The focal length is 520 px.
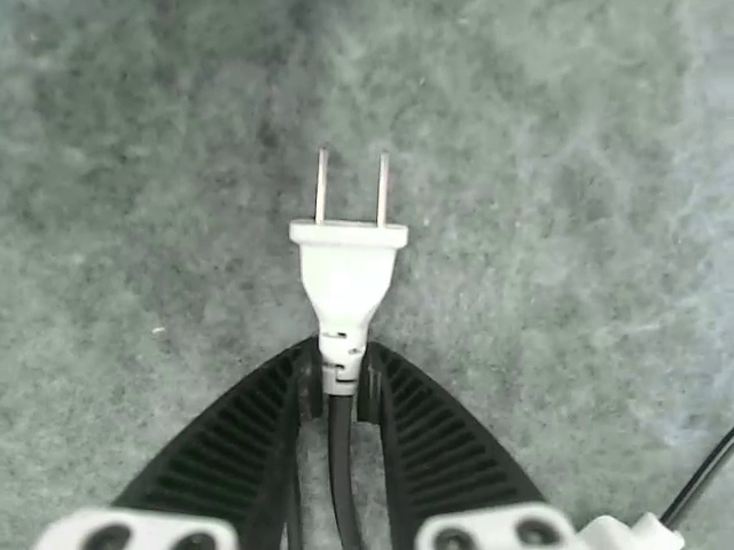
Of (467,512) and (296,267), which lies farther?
(296,267)

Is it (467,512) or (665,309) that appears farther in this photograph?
(665,309)

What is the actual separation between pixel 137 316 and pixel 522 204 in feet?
0.329

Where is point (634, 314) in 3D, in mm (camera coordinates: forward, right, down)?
(143, 75, 12)

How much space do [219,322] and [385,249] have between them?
48 mm

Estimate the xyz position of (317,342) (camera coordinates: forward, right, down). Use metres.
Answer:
(0.127, -0.011, 0.018)

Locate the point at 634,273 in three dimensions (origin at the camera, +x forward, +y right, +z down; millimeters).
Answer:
(140, 73, 1)

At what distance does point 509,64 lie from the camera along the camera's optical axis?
0.124 metres

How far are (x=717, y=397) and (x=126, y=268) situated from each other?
6.57 inches

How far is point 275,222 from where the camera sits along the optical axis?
12.7 centimetres

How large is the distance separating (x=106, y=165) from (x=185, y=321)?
41 millimetres

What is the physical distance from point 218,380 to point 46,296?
4.5 cm

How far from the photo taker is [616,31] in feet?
0.408

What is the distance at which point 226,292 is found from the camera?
129 millimetres

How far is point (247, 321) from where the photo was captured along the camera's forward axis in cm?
13.1

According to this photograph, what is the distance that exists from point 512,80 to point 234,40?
6.5cm

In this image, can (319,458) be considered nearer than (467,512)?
No

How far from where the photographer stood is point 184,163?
0.398 ft

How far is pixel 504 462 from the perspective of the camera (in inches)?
3.54

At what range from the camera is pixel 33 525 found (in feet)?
0.448

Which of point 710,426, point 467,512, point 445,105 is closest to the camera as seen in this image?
point 467,512

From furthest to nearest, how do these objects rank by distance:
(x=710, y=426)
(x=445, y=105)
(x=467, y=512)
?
(x=710, y=426) → (x=445, y=105) → (x=467, y=512)

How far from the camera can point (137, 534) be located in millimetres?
71
